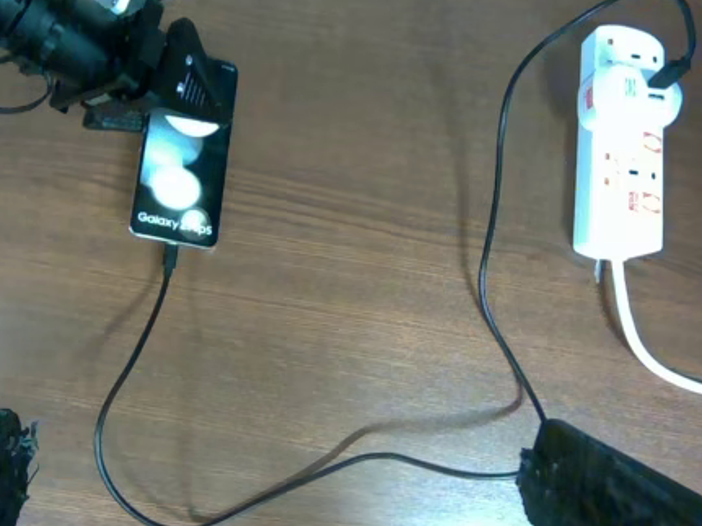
Q: From the camera's view, to reach the white adapter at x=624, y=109, which way must the phone travel horizontally?
A: Right.
Q: Is the gripper's fingertip position past the phone after moving 20 in forward? (yes/no)
A: Yes.
